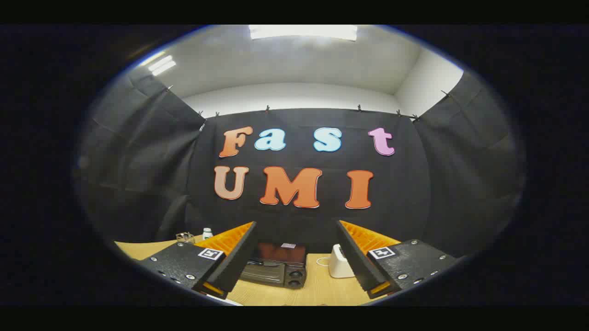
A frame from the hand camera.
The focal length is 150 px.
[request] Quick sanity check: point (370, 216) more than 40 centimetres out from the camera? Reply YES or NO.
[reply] YES
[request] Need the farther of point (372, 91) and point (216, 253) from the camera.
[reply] Point (372, 91)
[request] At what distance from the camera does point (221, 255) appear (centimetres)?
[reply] About 6.8 centimetres
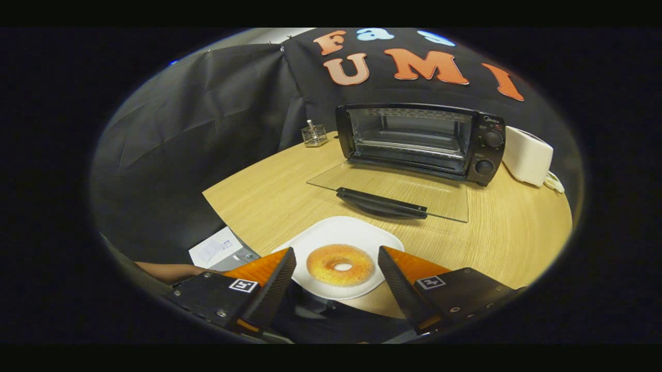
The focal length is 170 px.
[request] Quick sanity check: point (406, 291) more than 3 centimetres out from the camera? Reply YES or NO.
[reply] YES
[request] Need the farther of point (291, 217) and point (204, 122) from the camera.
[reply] Point (204, 122)
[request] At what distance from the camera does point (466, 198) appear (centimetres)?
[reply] About 26.3 centimetres
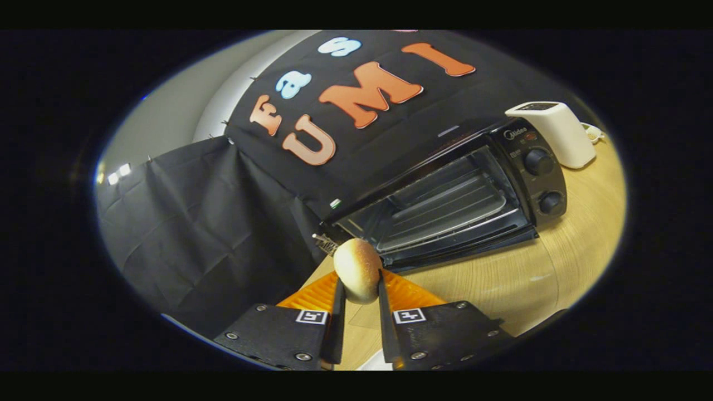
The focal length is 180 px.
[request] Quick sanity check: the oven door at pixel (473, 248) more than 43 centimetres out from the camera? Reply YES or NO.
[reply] NO
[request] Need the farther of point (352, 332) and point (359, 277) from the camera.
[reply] Point (352, 332)
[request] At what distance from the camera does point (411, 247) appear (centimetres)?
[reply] About 31.1 centimetres
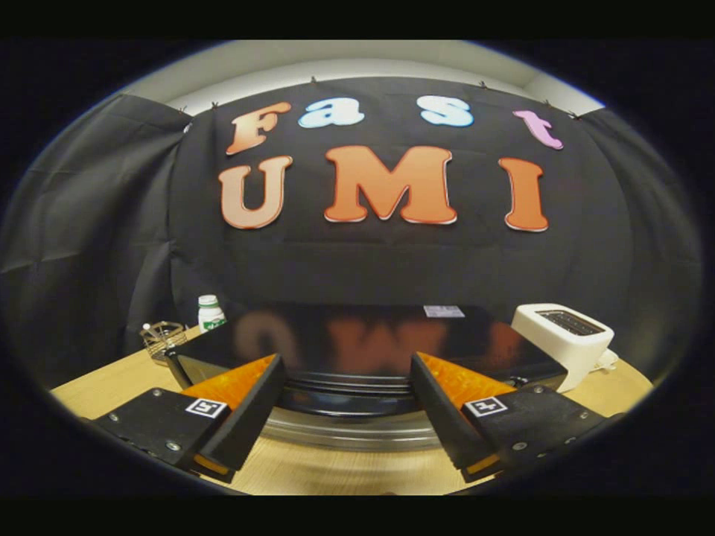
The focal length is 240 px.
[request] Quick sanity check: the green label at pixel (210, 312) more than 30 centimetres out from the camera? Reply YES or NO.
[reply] YES
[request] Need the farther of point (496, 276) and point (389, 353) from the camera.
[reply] Point (496, 276)
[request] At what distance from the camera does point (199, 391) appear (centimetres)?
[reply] About 8.3 centimetres
